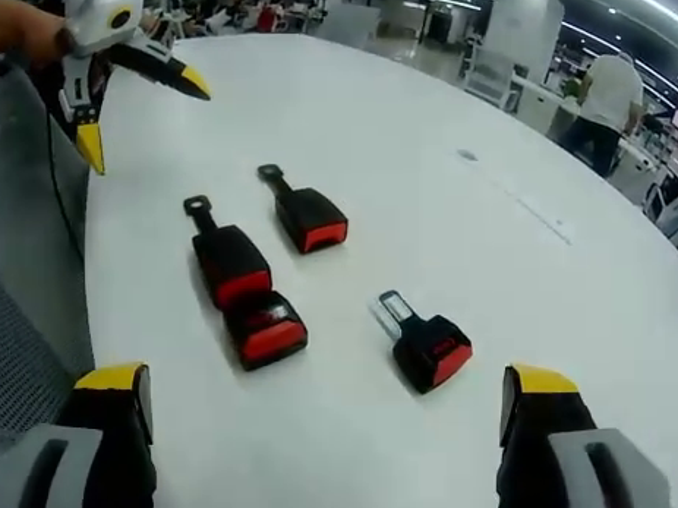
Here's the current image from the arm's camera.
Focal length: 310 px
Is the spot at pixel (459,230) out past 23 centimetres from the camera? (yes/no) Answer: Yes
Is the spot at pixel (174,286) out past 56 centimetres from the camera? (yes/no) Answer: No
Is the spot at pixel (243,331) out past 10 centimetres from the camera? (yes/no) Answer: Yes
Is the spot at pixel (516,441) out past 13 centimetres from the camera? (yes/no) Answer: No
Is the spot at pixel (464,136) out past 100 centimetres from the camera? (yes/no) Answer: No
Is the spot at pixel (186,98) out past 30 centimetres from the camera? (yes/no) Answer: Yes
